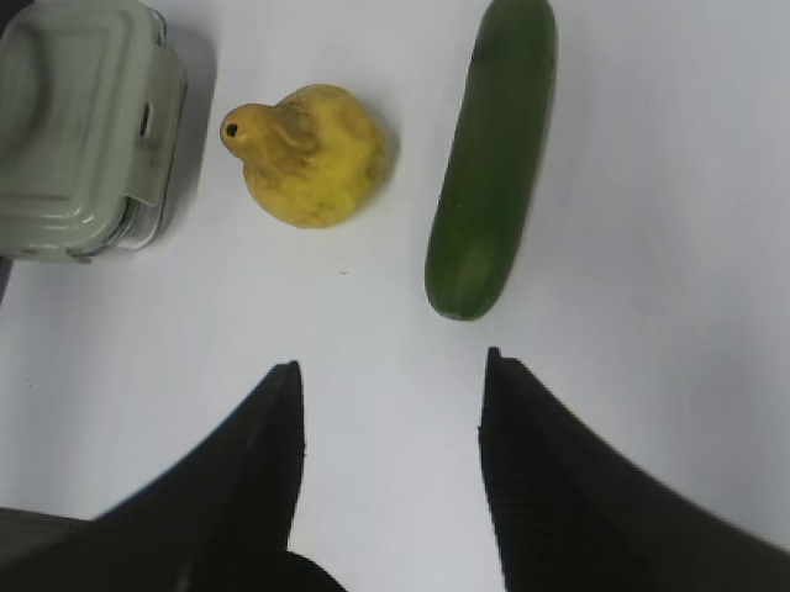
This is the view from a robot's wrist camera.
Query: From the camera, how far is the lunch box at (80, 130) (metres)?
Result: Approx. 0.31 m.
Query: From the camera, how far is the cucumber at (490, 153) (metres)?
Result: Approx. 0.29 m.
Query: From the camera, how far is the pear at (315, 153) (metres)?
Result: Approx. 0.28 m.
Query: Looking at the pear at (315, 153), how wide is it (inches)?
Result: Approx. 3 in.
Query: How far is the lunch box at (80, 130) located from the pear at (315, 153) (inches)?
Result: Approx. 5 in.
